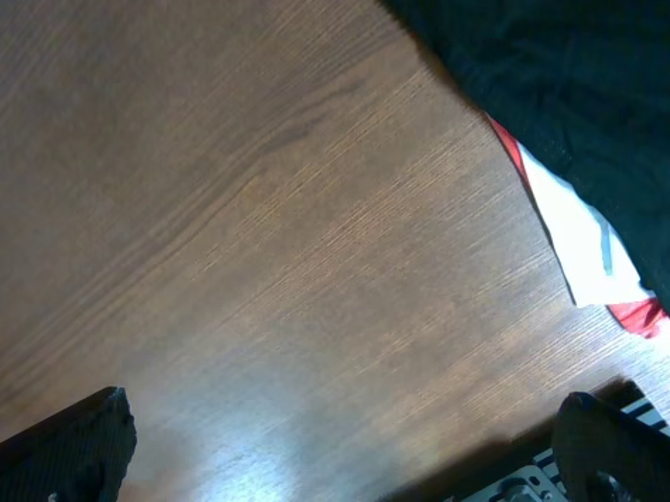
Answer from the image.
The distance separating the black garment near (638,85) from the fingertips is 303 millimetres.
